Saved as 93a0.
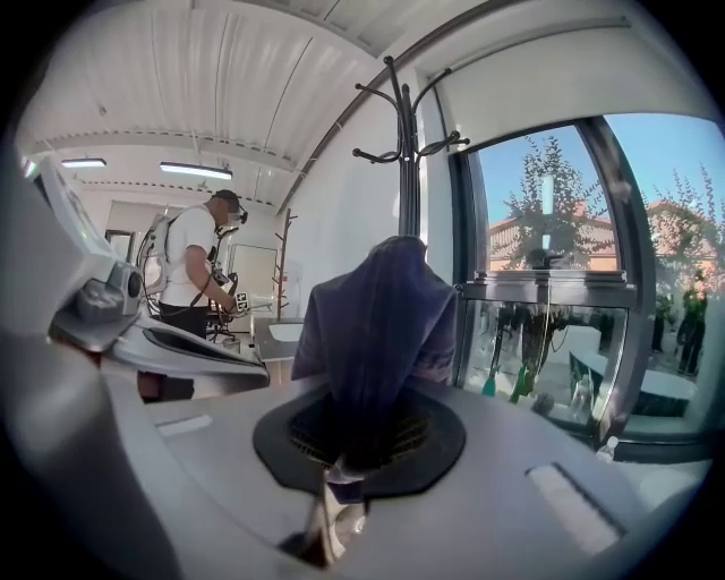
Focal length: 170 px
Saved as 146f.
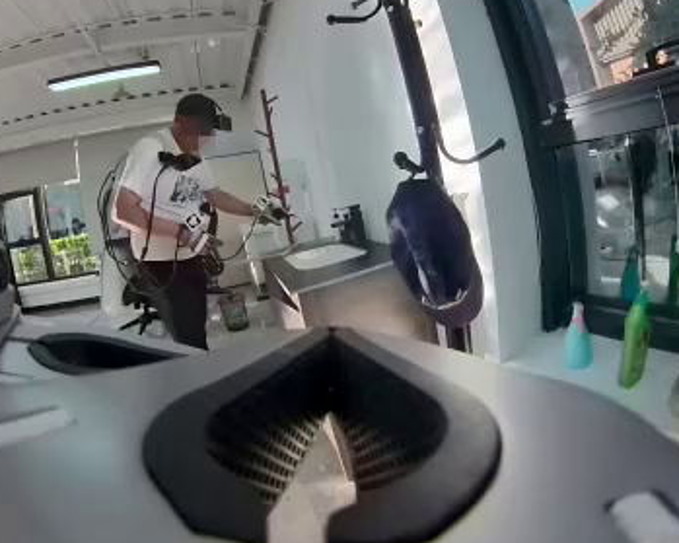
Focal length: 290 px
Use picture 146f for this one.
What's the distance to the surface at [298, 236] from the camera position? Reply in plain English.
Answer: The surface at [298, 236] lies at roughly 2.01 m from the camera.
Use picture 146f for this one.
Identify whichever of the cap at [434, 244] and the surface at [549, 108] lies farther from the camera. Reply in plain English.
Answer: Measured from the camera, the farther of the cap at [434, 244] and the surface at [549, 108] is the surface at [549, 108].
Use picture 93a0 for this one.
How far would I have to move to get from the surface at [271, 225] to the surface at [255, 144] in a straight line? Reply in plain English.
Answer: The Euclidean distance from the surface at [271, 225] to the surface at [255, 144] measures 1.79 m.
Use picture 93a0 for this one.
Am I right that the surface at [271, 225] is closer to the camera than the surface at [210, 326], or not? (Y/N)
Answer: N
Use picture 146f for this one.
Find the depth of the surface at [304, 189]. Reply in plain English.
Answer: The distance from the camera to the surface at [304, 189] is 2.02 m.
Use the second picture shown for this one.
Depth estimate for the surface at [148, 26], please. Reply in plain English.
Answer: Seen from the camera, the surface at [148, 26] lies at a depth of 1.74 m.
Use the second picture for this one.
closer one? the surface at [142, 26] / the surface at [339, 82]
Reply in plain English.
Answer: Of the surface at [339, 82] and the surface at [142, 26], the one nearer the lens is the surface at [339, 82].
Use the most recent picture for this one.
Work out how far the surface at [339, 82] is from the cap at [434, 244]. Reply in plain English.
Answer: Taking depth into account, the surface at [339, 82] and the cap at [434, 244] are 1.12 m apart.
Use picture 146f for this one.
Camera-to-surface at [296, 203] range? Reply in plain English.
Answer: The depth at the surface at [296, 203] is 2.02 m.
